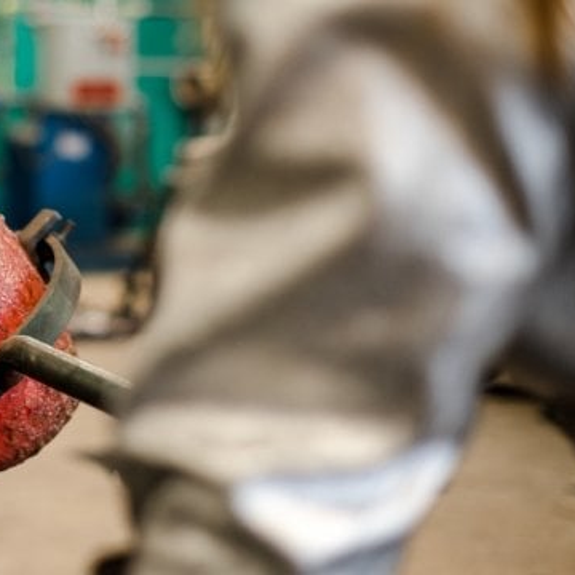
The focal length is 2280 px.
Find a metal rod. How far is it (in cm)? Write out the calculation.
Location: (64, 372)
Endpoints: (0, 345), (126, 398)
Span in pixels = √((126 - 0)² + (398 - 345)²) = 137 px
Real span ≈ 15.4 cm
Distance from the camera = focal length · real span / span in pixels = 2280 · 15.4 / 137 = 256.3 cm
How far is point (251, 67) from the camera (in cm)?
182.4
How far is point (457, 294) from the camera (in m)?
1.804
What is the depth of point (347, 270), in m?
1.796
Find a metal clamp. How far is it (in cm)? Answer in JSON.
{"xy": [7, 356], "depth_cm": 261.5}
